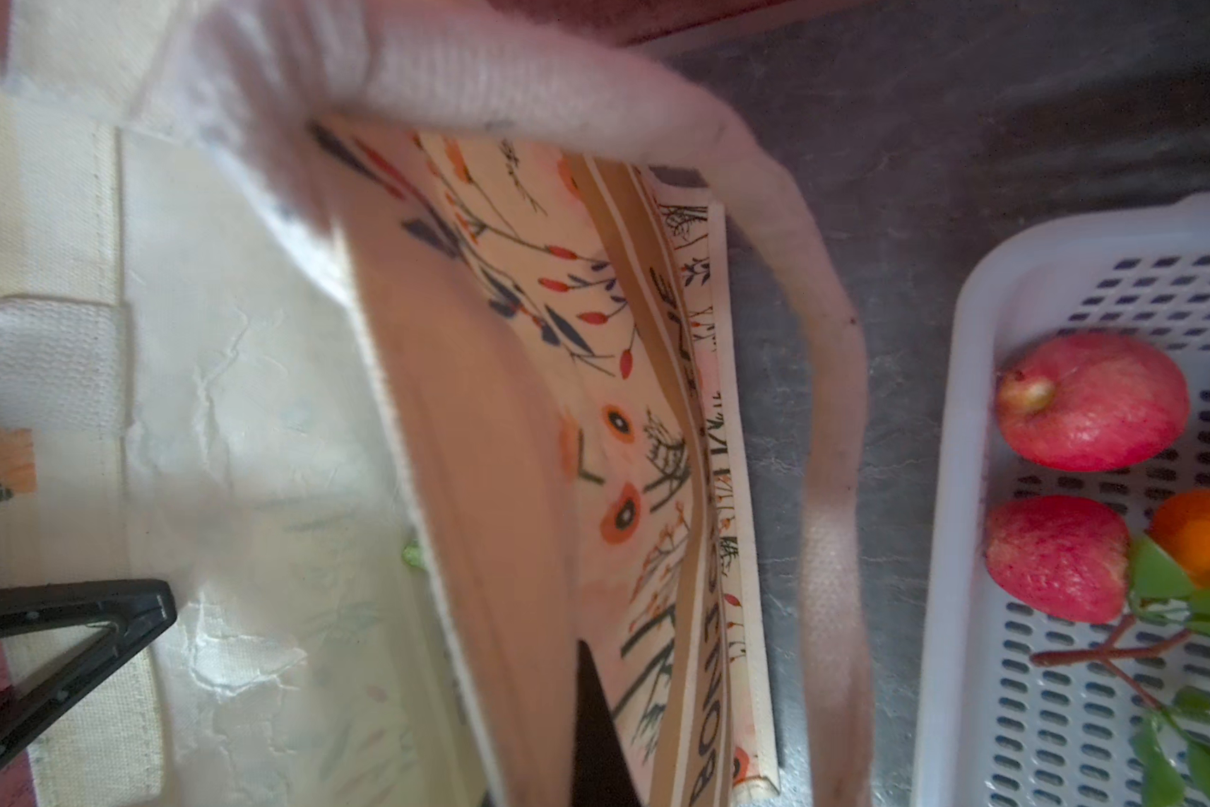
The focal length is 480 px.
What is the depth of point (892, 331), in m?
0.30
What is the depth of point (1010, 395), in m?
0.24
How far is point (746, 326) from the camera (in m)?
0.34
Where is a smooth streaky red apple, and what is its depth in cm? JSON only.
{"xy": [1093, 398], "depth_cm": 20.7}
